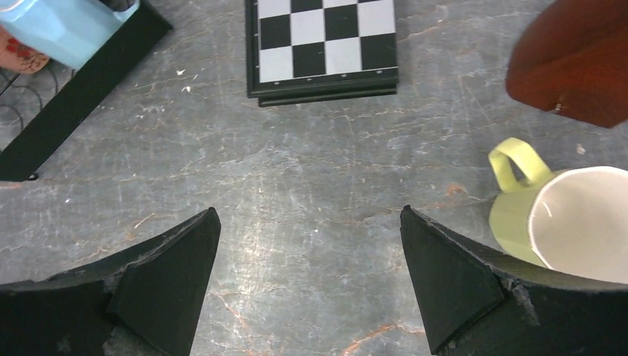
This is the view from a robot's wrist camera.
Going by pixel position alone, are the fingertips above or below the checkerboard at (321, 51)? Below.
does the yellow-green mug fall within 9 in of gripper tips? No.
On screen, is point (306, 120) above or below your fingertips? Above.
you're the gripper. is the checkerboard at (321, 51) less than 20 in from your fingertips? Yes.
